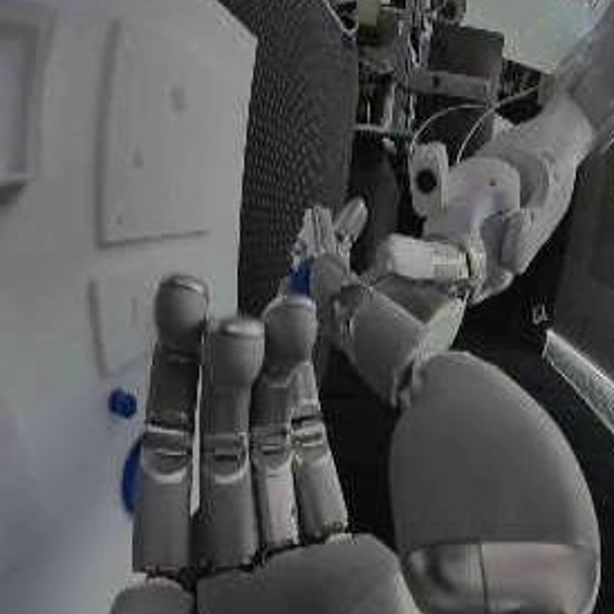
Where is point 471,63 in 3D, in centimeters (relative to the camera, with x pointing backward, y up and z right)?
(-99.8, 84.7, 64.2)

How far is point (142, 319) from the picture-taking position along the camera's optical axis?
192 mm

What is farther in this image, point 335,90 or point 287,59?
point 335,90

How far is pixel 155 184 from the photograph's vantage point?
7.46 inches

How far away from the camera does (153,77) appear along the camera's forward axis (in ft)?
0.552

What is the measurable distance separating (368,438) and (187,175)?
1034mm

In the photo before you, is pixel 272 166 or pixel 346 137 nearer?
pixel 272 166

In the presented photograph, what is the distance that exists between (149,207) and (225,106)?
0.348ft

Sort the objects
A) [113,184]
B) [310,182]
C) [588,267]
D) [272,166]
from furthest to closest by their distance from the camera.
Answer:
[588,267] → [310,182] → [272,166] → [113,184]

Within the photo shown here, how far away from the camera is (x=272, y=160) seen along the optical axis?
33.8 cm

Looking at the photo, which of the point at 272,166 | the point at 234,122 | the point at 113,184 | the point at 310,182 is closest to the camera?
the point at 113,184

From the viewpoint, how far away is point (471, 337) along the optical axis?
2.125m

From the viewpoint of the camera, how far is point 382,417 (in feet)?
3.880

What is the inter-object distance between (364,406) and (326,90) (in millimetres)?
1037

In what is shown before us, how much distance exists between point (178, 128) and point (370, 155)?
45.04 inches

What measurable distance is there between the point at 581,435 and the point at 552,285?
3.816 ft

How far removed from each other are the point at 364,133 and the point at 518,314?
1.991 metres

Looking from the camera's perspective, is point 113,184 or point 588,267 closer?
point 113,184

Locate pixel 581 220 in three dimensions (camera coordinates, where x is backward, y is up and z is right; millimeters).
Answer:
(-1597, 607, 1981)

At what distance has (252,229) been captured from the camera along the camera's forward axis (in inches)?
12.88

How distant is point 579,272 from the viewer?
5.336 feet

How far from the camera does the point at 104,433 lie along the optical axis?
172 mm

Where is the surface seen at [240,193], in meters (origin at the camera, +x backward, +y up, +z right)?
(-0.289, 0.090, -0.066)
